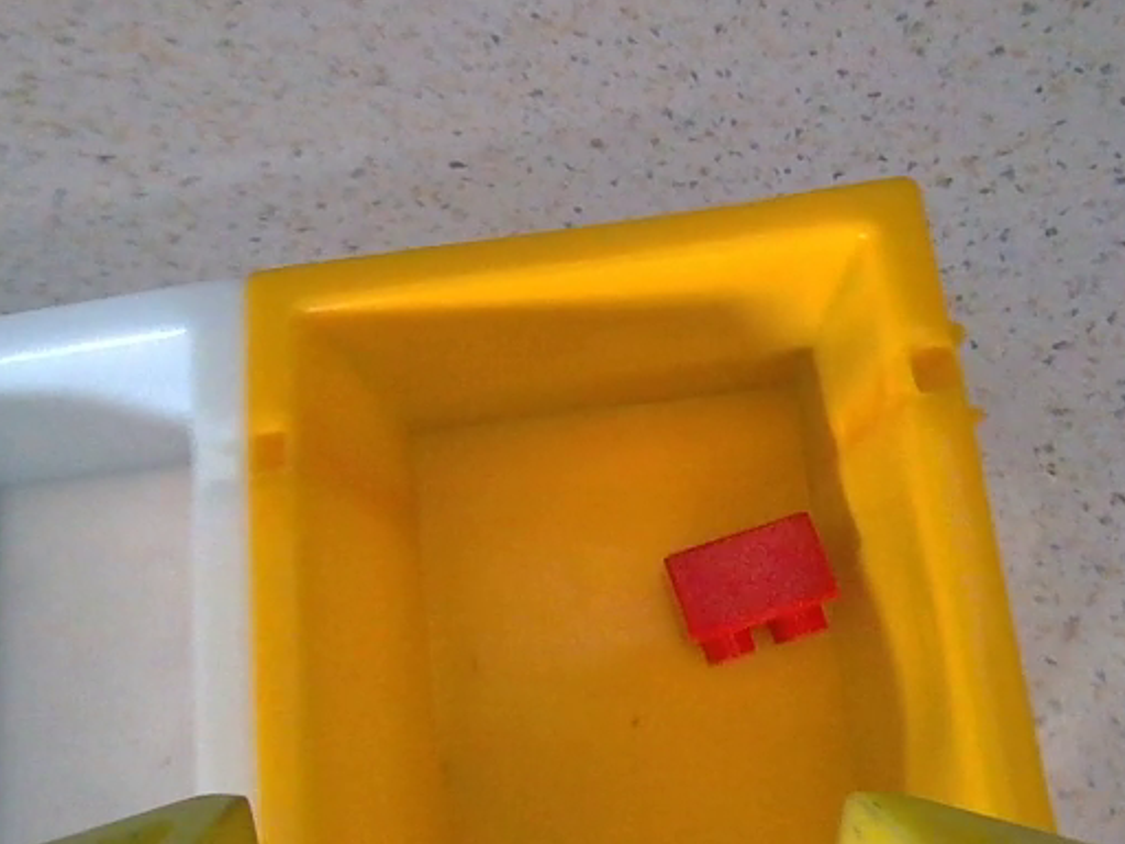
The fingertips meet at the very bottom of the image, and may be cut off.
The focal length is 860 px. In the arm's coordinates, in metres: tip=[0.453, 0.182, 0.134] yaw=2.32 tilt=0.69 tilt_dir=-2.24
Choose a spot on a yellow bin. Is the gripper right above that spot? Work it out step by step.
Yellow bin: pixel (332, 642)
Spot straight below the gripper: (606, 771)
Error right in the image ~ -0.045 m
Error up in the image ~ 0.027 m
Image right, in the arm's axes = (cos(yaw), sin(yaw)) = (cos(2.32), sin(2.32)) = (-0.681, 0.732)
Image up, in the arm's axes = (-sin(yaw), cos(yaw)) = (-0.732, -0.681)
Move = error right * image right + error up * image up = -0.045 * (-0.681, 0.732) + 0.027 * (-0.732, -0.681) = (0.011, -0.051) m
Target = tip + move = (0.453, 0.182) + (0.011, -0.051) = (0.464, 0.131) m
Length of the move = sqrt(0.011**2 + (-0.051)**2) = 0.052 m
Lined up (within 0.02 m)? 0.052 >= 0.02, so no
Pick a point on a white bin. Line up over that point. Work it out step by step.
White bin: pixel (47, 554)
Spot straight below the gripper: (606, 771)
Error right in the image ~ -0.151 m
Error up in the image ~ 0.057 m
Image right, in the arm's axes = (cos(yaw), sin(yaw)) = (cos(2.32), sin(2.32)) = (-0.681, 0.732)
Image up, in the arm's axes = (-sin(yaw), cos(yaw)) = (-0.732, -0.681)
Move = error right * image right + error up * image up = -0.151 * (-0.681, 0.732) + 0.057 * (-0.732, -0.681) = (0.061, -0.149) m
Target = tip + move = (0.453, 0.182) + (0.061, -0.149) = (0.514, 0.033) m
Length of the move = sqrt(0.061**2 + (-0.149)**2) = 0.161 m
Already lined up (within 0.02 m)? 0.161 >= 0.02, so no
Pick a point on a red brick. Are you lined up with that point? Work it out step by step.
Red brick: pixel (750, 583)
Spot straight below the gripper: (606, 771)
Error right in the image ~ 0.033 m
Error up in the image ~ 0.039 m
Image right, in the arm's axes = (cos(yaw), sin(yaw)) = (cos(2.32), sin(2.32)) = (-0.681, 0.732)
Image up, in the arm's axes = (-sin(yaw), cos(yaw)) = (-0.732, -0.681)
Move = error right * image right + error up * image up = 0.033 * (-0.681, 0.732) + 0.039 * (-0.732, -0.681) = (-0.051, -0.002) m
Target = tip + move = (0.453, 0.182) + (-0.051, -0.002) = (0.402, 0.180) m
Length of the move = sqrt((-0.051)**2 + (-0.002)**2) = 0.051 m
Lined up (within 0.02 m)? 0.051 >= 0.02, so no
